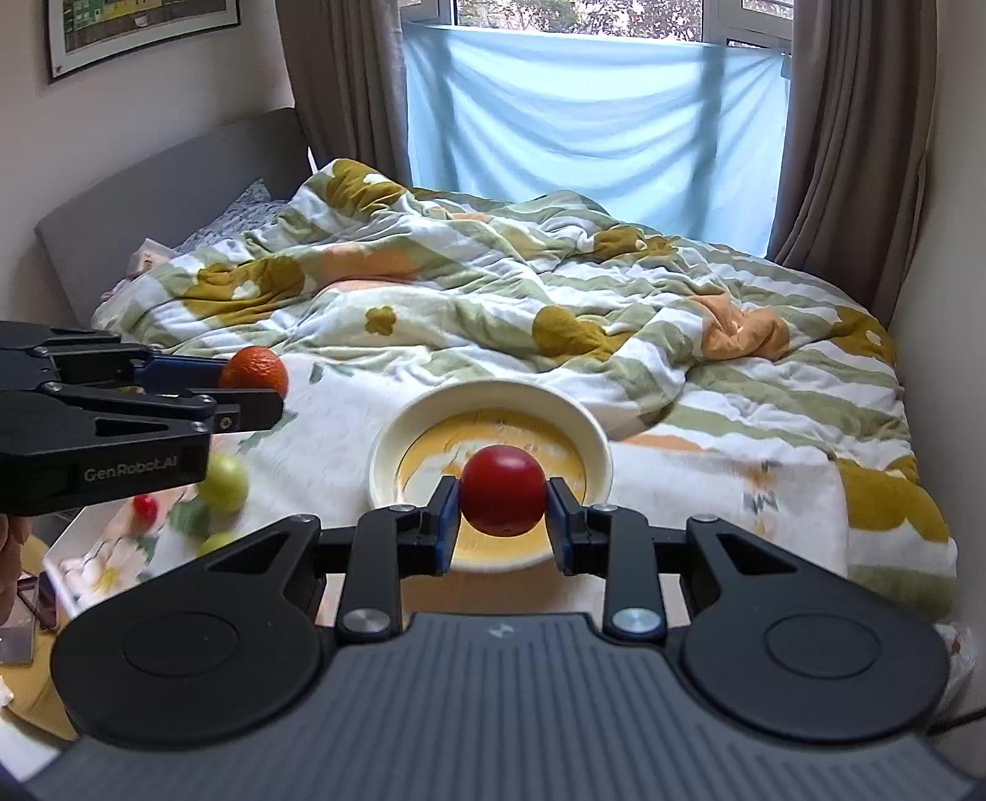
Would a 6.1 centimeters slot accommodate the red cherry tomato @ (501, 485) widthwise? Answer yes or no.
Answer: Yes.
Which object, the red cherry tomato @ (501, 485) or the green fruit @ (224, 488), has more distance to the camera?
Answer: The green fruit.
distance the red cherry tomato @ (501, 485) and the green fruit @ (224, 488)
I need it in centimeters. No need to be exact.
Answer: Around 32 centimeters.
